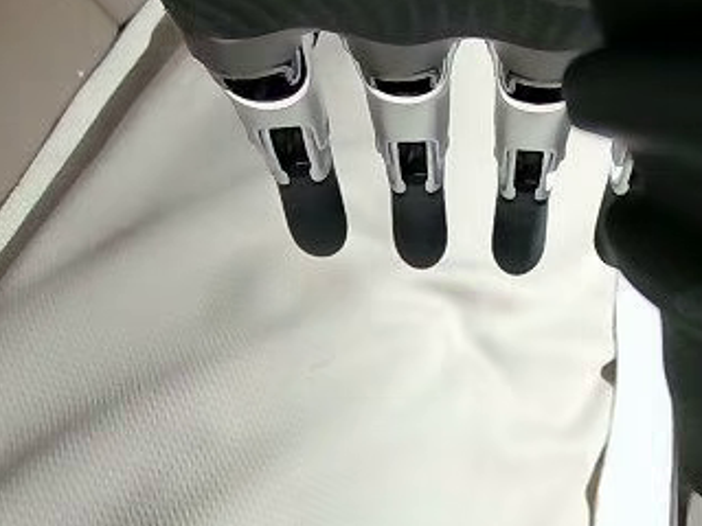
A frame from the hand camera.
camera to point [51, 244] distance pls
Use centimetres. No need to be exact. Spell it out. thirty-eight centimetres
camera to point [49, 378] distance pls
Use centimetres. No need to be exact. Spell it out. thirty-three centimetres
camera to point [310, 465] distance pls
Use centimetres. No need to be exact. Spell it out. thirty-two centimetres
